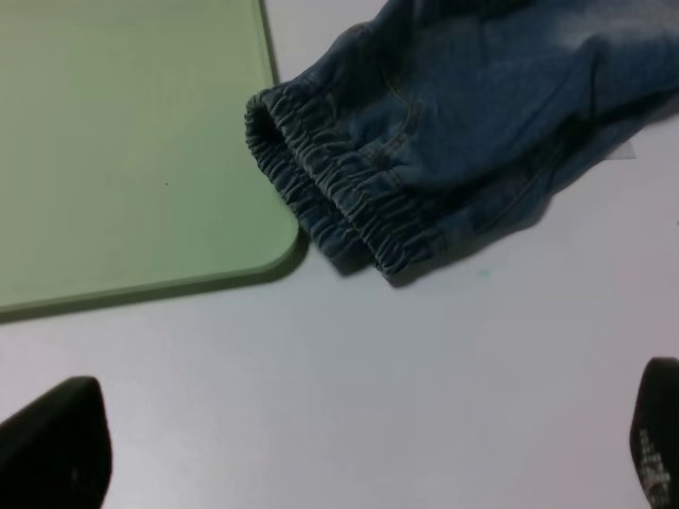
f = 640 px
[INFO] depth reading for the tray @ [128, 148]: 337 millimetres
[INFO] depth at the point at [242, 245]: 322 millimetres
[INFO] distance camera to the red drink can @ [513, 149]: not in frame
[INFO] the point at [487, 212] camera range: 301 millimetres
